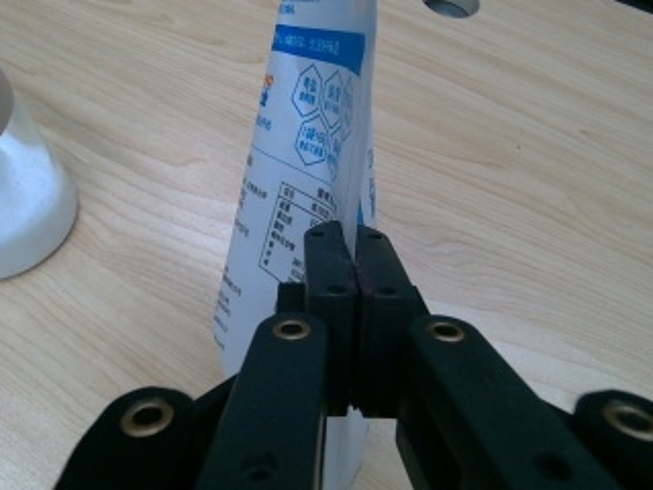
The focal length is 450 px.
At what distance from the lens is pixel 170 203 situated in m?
0.248

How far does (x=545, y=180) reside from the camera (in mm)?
287

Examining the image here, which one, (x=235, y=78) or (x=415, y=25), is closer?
(x=235, y=78)

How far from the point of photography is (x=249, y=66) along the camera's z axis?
30.7 centimetres

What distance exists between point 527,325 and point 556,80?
201 millimetres

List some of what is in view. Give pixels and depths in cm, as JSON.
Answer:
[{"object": "printed pouch", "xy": [307, 154], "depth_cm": 12.7}]

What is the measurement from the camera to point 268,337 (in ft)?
0.233

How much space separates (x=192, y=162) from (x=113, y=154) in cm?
4.8

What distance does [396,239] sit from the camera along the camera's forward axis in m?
0.254

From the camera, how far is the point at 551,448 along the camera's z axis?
0.051m

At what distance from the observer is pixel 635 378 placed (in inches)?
9.09

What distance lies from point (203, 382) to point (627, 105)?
34.5 cm

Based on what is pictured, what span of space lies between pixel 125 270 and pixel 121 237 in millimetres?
20

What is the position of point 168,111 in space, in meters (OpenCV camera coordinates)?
(-0.102, -0.086, 0.280)

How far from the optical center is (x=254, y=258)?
148 millimetres

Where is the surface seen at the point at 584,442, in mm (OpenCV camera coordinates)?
(33, 25, 58)

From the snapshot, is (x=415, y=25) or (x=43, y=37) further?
(x=415, y=25)

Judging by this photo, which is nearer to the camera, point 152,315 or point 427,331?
point 427,331
